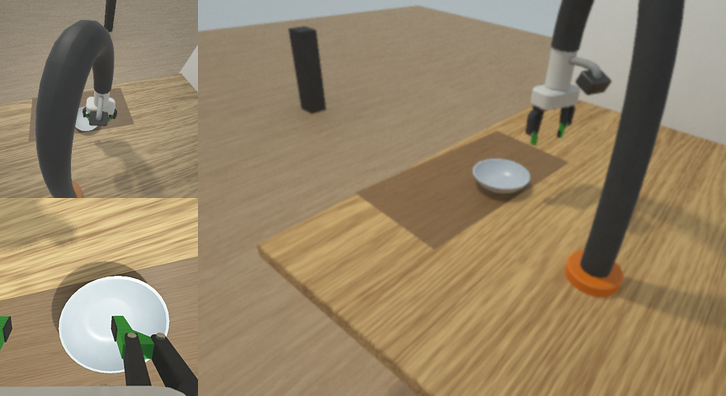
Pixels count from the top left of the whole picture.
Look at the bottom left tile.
Could you work out how far sideways the hand has to go to line up with the bowl at (95,318)? Measure in centimeters. -> 3.5 cm to the right
Does the TCP fall short of the bowl at (95,318) after 20 cm along its heading? Return a boolean. -> False
